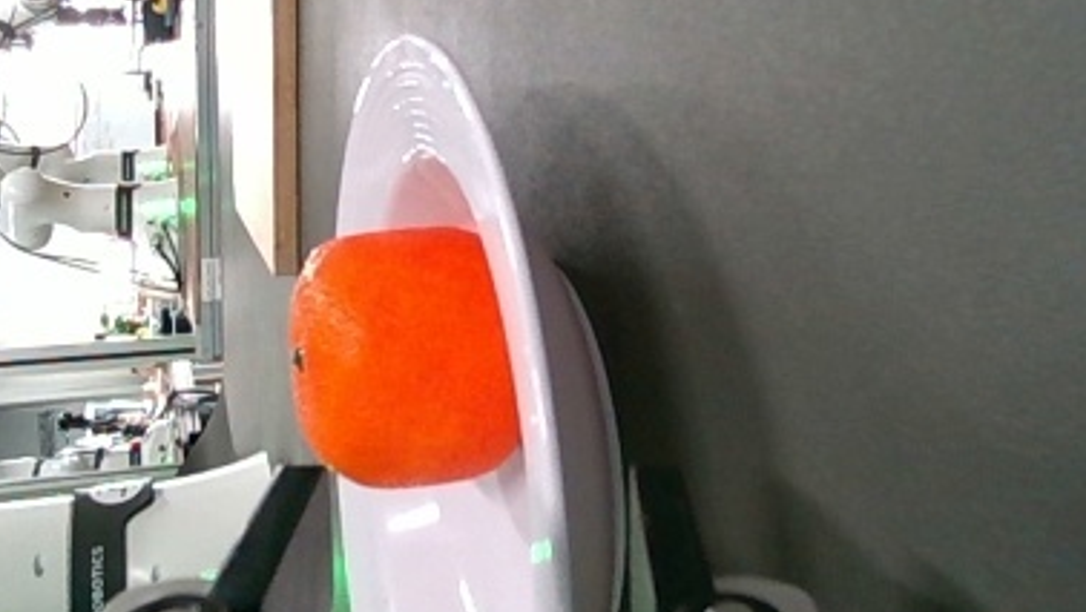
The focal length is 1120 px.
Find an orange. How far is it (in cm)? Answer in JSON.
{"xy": [406, 400], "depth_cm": 23.4}
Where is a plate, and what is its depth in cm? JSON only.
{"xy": [481, 576], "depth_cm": 30.3}
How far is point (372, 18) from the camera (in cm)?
49.5
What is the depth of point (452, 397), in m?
0.234
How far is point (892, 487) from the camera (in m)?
0.155
